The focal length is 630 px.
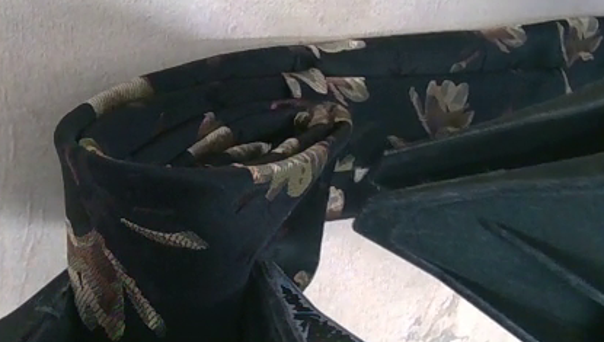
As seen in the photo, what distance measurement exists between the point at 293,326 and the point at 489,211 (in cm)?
9.2

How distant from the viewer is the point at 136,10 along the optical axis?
0.167 meters

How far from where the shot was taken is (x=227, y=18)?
0.185m

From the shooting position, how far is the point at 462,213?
18.0 centimetres

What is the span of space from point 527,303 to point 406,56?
0.089 meters

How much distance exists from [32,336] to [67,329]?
0.018 metres

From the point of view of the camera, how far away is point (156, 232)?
0.355 ft

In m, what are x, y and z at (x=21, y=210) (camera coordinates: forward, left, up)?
(0.170, 0.081, -0.011)

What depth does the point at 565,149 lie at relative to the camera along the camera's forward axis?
195 mm

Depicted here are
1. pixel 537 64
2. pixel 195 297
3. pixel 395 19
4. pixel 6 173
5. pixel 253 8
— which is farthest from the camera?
pixel 537 64

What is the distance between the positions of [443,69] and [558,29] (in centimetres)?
6.1

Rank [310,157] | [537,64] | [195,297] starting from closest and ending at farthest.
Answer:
[195,297], [310,157], [537,64]

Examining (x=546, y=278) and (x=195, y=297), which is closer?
(x=195, y=297)

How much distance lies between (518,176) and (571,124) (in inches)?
1.22

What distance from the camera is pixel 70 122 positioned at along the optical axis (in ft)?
0.419

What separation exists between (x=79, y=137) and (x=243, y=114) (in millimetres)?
55

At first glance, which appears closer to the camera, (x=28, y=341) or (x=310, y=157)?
(x=28, y=341)

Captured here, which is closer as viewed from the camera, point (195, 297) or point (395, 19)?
point (195, 297)

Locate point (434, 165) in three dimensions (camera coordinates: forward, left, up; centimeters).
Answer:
(20.3, -4.0, 0.2)

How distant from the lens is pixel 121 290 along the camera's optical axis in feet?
0.370

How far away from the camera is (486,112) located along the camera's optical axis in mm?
251

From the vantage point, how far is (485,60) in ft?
0.798

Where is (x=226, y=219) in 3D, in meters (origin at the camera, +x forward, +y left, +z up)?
(0.112, 0.014, -0.009)
